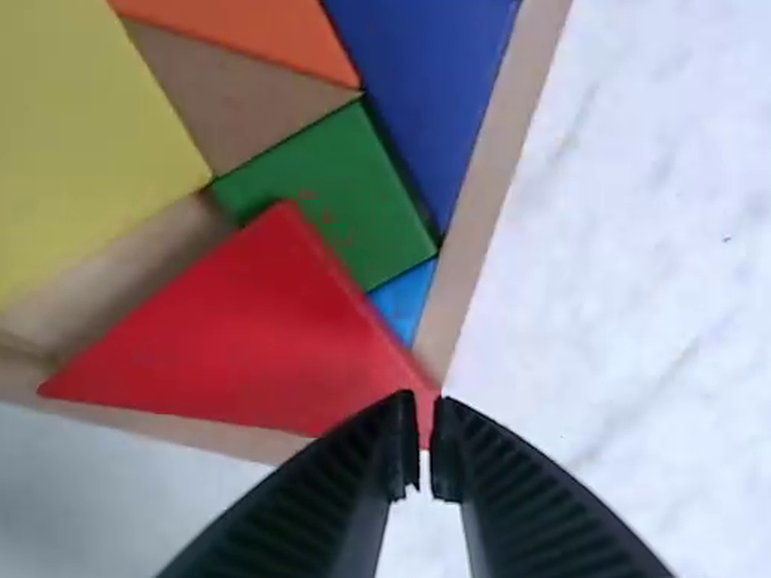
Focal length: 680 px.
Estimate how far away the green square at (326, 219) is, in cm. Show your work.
True span ≈ 3.7 cm
Opposite edges: (283, 142), (367, 291)
Span in pixels = sqrt((367 - 283)^2 + (291 - 142)^2) = 171 px
Depth = focal length * true span / span in pixels = 680 * 3.7 / 171 = 14.7 cm
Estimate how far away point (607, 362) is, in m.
0.165
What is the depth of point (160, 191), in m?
0.141
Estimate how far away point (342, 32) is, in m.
0.137
